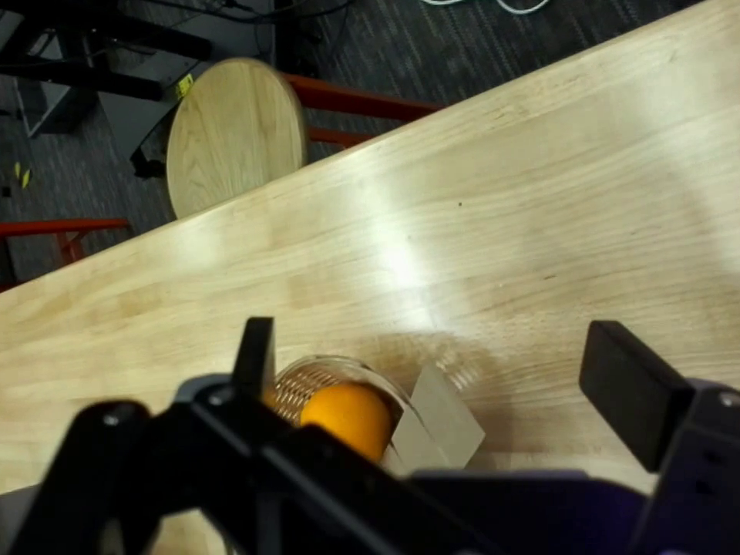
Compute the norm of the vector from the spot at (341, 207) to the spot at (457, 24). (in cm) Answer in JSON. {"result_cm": 112.1}
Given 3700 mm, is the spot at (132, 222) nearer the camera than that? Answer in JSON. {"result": true}
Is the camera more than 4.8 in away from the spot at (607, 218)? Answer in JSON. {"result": true}
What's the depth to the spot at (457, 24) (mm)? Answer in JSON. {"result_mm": 1349}
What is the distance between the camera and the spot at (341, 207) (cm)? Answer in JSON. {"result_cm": 39.7}
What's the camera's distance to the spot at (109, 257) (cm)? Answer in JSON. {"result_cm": 57.0}
